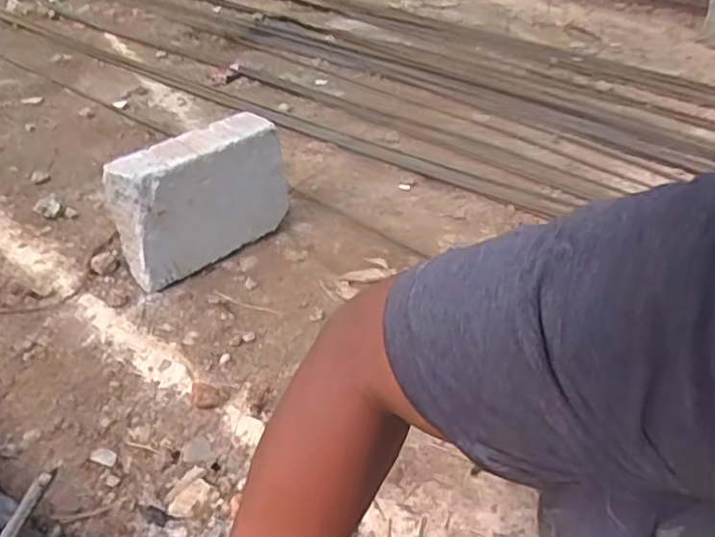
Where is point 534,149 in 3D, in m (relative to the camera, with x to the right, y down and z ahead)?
(0.376, -0.254, 1.360)

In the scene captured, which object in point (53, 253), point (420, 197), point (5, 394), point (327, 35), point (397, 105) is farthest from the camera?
point (327, 35)

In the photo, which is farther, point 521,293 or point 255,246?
point 255,246

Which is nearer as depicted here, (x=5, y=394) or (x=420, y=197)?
(x=5, y=394)

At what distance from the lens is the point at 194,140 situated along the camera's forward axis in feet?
3.324

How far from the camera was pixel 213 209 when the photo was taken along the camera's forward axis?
3.404 feet

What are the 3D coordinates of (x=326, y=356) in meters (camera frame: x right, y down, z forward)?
(-0.017, 0.049, 0.356)

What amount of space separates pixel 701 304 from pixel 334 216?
102.4 cm

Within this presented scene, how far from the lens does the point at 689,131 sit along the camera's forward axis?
142.3cm

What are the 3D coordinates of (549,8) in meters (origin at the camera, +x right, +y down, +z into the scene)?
(0.662, -0.896, 2.204)

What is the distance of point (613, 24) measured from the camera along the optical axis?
6.578 feet

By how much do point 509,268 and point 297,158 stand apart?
1.156 m

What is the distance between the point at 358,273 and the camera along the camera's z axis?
104.9 centimetres

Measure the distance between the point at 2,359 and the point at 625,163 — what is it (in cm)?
120.0

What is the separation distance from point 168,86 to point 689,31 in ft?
4.963

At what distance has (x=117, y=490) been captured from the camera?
745 millimetres

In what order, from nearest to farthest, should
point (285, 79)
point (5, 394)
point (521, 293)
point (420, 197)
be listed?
point (521, 293) < point (5, 394) < point (420, 197) < point (285, 79)

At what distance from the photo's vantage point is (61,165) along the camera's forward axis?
1355mm

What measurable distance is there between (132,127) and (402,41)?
84.1cm

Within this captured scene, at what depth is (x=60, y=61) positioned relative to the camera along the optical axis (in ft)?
5.914

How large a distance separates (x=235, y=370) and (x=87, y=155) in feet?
2.431

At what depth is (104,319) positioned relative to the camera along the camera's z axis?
969 millimetres

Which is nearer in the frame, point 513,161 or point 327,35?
point 513,161
